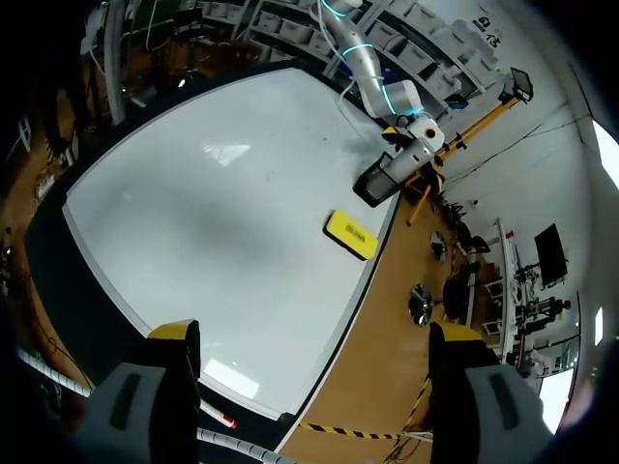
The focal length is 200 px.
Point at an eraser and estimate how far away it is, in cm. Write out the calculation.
Location: (352, 235)
Endpoints: (328, 218), (375, 253)
Span in pixels = √((375 − 328)² + (253 − 218)²) = 59 px
Physical span ≈ 11.5 cm
Depth = focal length × physical span / span in pixels = 200 × 11.5 / 59 = 39.0 cm
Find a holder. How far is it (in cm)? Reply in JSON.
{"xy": [379, 181], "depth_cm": 41.5}
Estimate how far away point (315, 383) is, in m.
0.27
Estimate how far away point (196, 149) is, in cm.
32.3
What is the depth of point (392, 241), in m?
1.63
